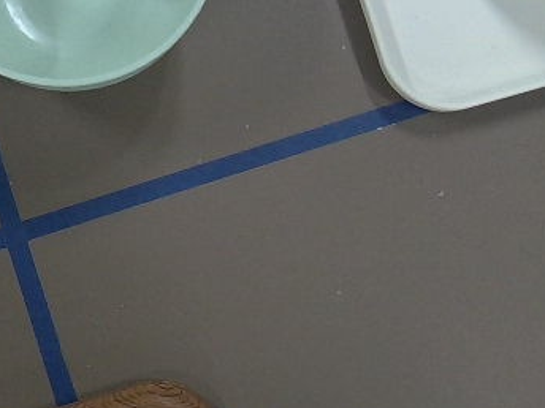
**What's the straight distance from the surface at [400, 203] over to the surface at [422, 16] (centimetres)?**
Estimated: 9.7 centimeters.

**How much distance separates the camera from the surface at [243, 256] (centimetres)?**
Roughly 36.1 centimeters from the viewpoint.

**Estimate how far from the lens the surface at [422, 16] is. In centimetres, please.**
I'd estimate 39.0 centimeters.

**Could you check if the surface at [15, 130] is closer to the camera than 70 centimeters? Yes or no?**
Yes.

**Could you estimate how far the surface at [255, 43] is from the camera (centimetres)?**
That's 37.6 centimeters.

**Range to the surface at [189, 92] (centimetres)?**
That's 36.7 centimeters.

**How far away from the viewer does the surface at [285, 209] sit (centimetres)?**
Roughly 36.8 centimeters.

